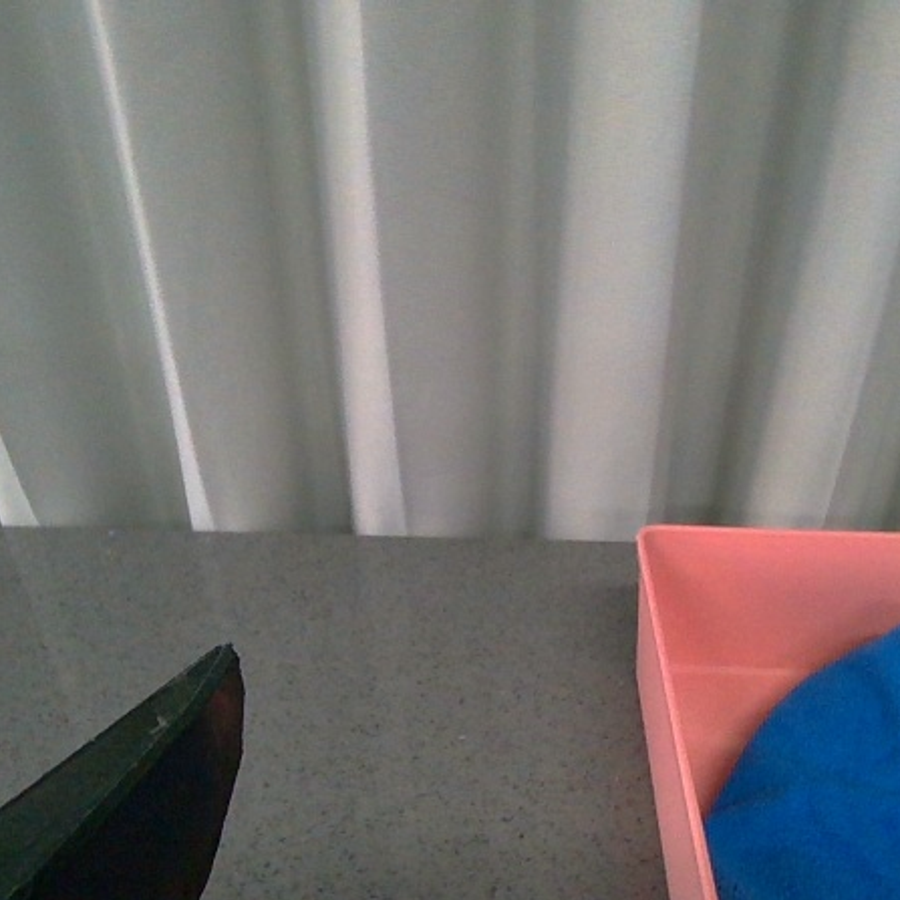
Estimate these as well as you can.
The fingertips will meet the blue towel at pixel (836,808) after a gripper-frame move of 15.0 cm to the right, 24.3 cm down and 17.2 cm forward.
